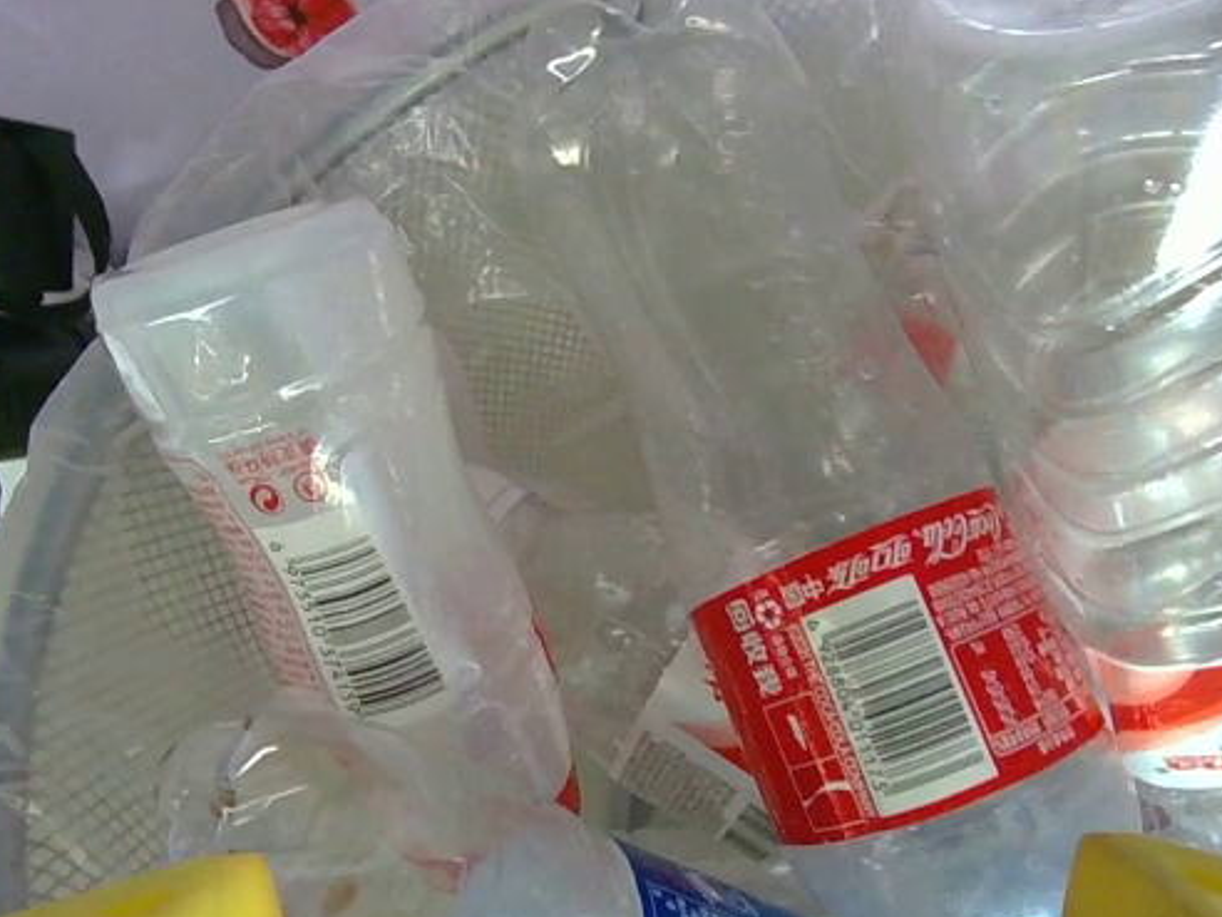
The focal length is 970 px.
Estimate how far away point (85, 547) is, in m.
0.178
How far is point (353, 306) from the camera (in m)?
0.164
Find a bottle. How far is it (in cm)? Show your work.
Location: (274, 349)
Edges: (231, 229), (407, 728)
Apparent size = sqrt((407 - 231)^2 + (728 - 229)^2) = 529 px
Actual size: about 9.7 cm
Depth = focal length * actual size / apparent size = 970 * 9.7 / 529 = 17.8 cm
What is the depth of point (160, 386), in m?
0.164
